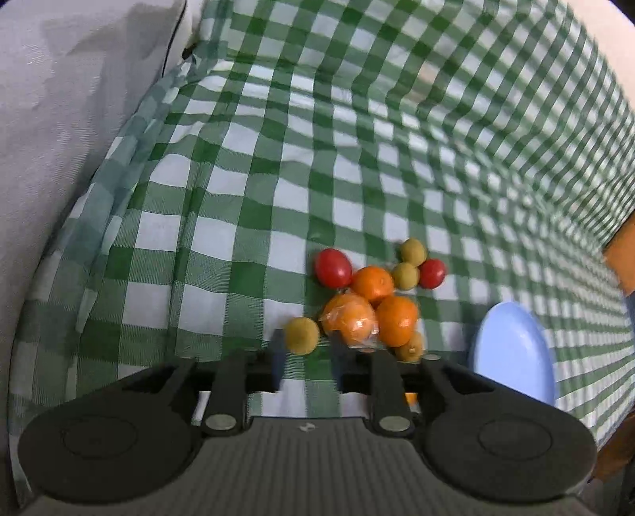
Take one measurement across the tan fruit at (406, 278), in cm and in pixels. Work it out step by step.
True span ≈ 2.6 cm
Edges: (402, 263), (410, 289)
Span in pixels = sqrt((410 - 402)^2 + (289 - 263)^2) = 27 px
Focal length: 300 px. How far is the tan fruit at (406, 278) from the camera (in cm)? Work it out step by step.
Depth = focal length * true span / span in pixels = 300 * 2.6 / 27 = 28.9 cm
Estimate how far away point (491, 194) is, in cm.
43.1
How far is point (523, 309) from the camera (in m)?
0.302
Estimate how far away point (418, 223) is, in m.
0.325
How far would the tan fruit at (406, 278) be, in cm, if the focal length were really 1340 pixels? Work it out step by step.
Depth = focal length * true span / span in pixels = 1340 * 2.6 / 27 = 129.0 cm
